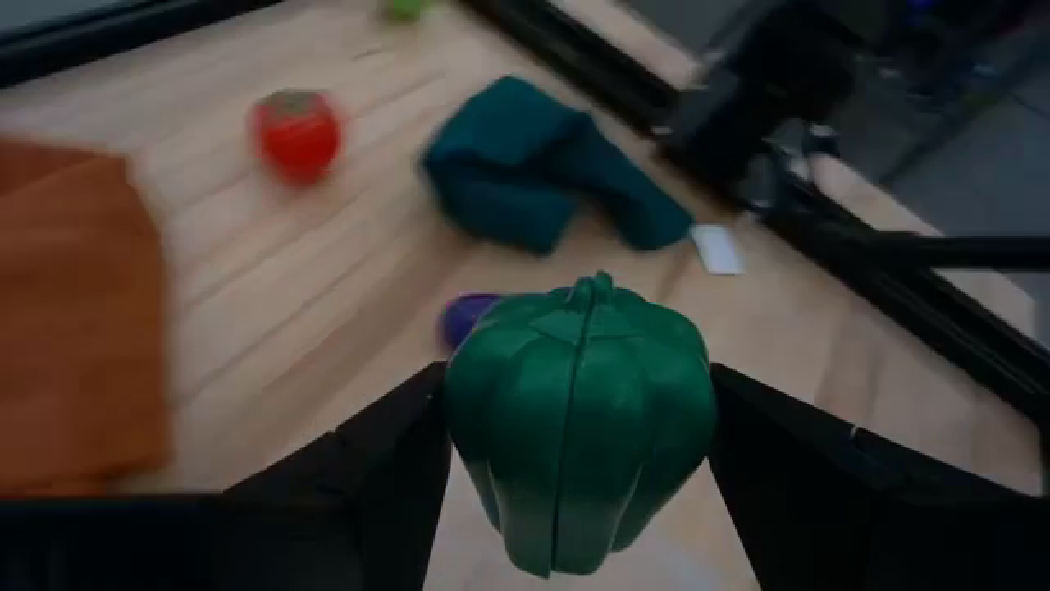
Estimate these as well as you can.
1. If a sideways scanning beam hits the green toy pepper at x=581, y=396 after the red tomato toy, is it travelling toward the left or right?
Right
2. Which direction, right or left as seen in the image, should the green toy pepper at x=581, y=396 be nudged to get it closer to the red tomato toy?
Left
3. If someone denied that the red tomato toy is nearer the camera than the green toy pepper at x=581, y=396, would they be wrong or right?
Right
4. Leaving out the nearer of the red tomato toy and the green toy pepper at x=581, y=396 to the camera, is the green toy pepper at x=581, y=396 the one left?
No
